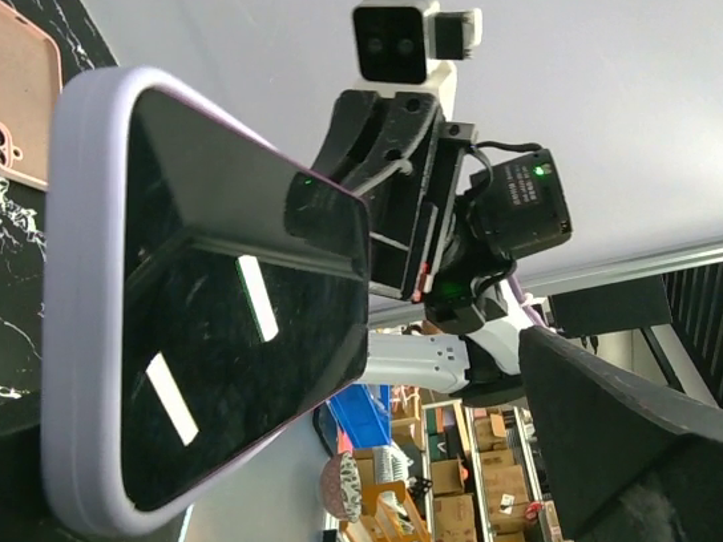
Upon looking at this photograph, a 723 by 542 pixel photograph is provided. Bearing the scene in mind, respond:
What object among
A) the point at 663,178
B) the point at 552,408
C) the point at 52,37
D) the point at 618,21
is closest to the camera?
the point at 552,408

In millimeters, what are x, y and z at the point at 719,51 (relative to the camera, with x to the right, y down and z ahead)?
(449, -275, 628)

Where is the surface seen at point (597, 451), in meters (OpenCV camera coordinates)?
(0.045, 0.034, 0.096)

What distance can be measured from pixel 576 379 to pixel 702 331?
15.641 feet

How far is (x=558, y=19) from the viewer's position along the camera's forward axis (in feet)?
2.003

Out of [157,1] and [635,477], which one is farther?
[157,1]

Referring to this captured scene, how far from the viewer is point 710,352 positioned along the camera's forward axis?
13.097 feet

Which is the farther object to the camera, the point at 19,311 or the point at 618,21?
the point at 618,21

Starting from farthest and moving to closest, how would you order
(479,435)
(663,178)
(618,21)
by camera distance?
(479,435) > (663,178) > (618,21)

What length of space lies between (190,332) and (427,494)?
3.843 m

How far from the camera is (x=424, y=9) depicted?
256mm

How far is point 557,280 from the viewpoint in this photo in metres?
0.858

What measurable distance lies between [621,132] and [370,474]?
2.333 metres

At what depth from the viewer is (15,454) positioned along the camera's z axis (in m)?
0.065

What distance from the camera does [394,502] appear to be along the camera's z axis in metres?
2.601

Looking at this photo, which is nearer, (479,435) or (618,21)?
(618,21)

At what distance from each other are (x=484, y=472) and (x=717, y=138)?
3.677m

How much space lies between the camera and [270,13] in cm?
61.9

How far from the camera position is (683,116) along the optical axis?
2.250 ft

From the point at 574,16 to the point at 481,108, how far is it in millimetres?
151

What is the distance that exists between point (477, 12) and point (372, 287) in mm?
157

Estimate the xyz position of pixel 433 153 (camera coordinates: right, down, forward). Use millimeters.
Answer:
(36, -59, 258)

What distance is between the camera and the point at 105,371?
61 mm
